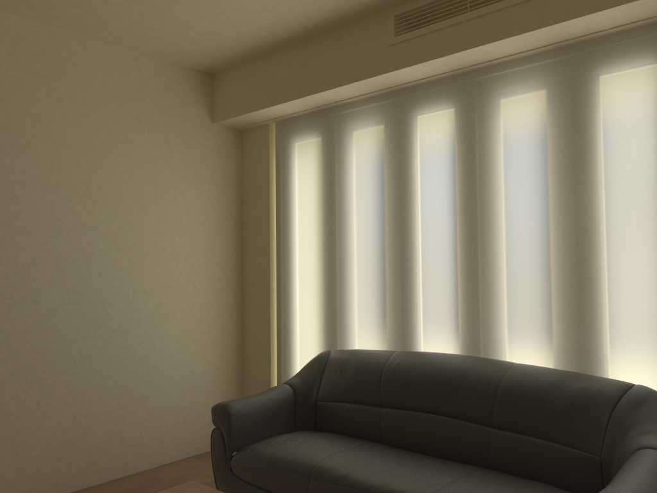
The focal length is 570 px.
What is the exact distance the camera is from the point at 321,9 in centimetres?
349

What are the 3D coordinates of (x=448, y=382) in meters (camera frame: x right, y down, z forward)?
(0.64, 0.72, 3.01)

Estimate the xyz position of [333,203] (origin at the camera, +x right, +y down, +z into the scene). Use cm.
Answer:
(3, -31, 410)

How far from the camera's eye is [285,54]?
13.3 feet

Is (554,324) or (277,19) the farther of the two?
(277,19)

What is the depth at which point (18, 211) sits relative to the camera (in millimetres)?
3480

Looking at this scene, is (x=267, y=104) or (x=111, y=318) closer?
(x=111, y=318)

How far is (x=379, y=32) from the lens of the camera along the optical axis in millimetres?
3511

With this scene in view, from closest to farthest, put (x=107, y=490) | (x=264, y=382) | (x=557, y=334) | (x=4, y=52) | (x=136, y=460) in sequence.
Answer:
(x=557, y=334)
(x=4, y=52)
(x=107, y=490)
(x=136, y=460)
(x=264, y=382)

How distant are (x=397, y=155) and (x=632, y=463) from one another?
87.6 inches

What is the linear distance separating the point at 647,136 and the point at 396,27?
1548 millimetres

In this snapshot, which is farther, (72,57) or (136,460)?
(136,460)

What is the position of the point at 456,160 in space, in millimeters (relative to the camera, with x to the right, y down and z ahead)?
(776, -523, 3451)

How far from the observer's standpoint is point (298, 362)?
4289 millimetres

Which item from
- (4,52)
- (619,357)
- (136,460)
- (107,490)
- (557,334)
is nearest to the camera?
(619,357)

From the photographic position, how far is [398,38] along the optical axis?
3.41 meters

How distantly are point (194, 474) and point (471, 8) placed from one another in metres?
3.45

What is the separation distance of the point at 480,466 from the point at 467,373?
452mm

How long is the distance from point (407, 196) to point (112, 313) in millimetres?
2150

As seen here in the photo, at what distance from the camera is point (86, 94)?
383 centimetres

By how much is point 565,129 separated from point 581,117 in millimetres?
96

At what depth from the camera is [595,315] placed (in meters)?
2.91

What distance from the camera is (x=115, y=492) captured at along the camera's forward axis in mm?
3641
